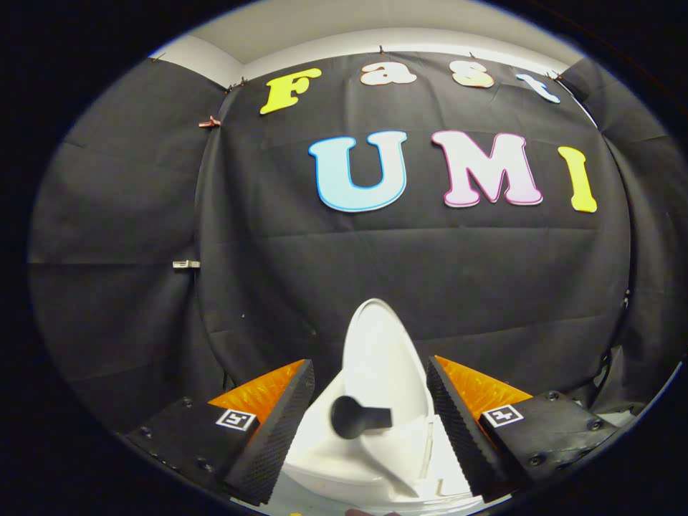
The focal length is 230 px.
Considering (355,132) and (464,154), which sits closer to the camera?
(464,154)

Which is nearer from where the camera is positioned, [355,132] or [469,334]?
[469,334]

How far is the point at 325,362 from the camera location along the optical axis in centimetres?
75.5

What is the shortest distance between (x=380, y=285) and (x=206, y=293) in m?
0.675

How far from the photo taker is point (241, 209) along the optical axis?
0.817 metres

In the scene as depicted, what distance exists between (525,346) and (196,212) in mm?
1407

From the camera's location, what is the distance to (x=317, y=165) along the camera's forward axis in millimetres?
751

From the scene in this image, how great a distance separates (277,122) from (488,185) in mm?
857

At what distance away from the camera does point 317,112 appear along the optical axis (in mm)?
759

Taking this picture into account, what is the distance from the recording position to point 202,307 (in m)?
0.821

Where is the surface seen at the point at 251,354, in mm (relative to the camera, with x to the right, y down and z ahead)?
(-383, 432, 816)

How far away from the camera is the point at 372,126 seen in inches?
28.08

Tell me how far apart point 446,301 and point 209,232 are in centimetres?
90.9

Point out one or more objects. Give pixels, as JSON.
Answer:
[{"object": "dark knob", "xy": [351, 417]}, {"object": "white toilet lid", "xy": [380, 357]}]

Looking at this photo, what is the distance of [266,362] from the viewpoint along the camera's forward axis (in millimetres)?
814

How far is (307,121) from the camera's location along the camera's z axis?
0.766 m

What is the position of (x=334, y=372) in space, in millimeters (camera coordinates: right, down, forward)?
(-45, 467, 751)
